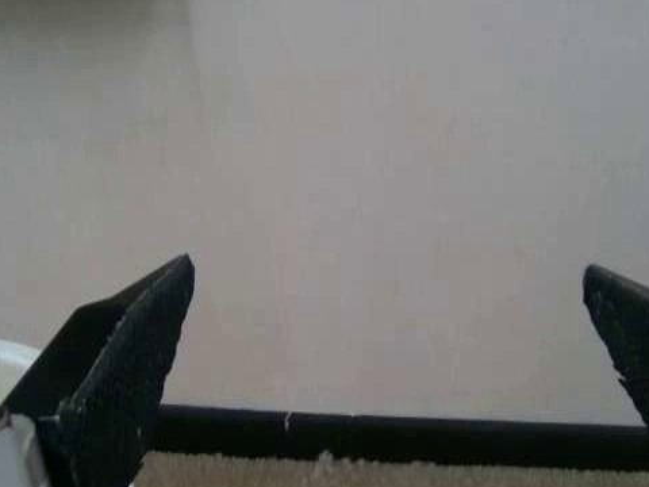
<question>Note to self: check how much farther the spot at (25, 187) is from the camera than the spot at (108, 369). Tell me briefly.</question>
<answer>By about 350 millimetres.</answer>
<question>Can you measure the spot at (532, 157) to the spot at (502, 123)? Tell me briefly.</question>
<answer>Close to 40 millimetres.</answer>
<question>Report the depth value at the spot at (66, 452). Tell me briefly.</question>
<answer>Roughly 64 millimetres from the viewpoint.</answer>
<question>Does the spot at (361, 60) or the spot at (110, 282) sit farther from the camera? Tell me briefly.</question>
<answer>Looks like the spot at (110, 282).</answer>
<question>Please tell me the depth of the spot at (532, 157) as seen from the camera. Tell me briefly.</question>
<answer>Roughly 406 millimetres.</answer>
<question>What's the z-distance of the spot at (502, 123) from the camera? Answer in a sentence.</question>
<answer>The depth is 396 millimetres.</answer>
<question>The spot at (108, 369) is how far from the spot at (66, 452)? Tell me briefly.</question>
<answer>Straight line: 12 millimetres.</answer>
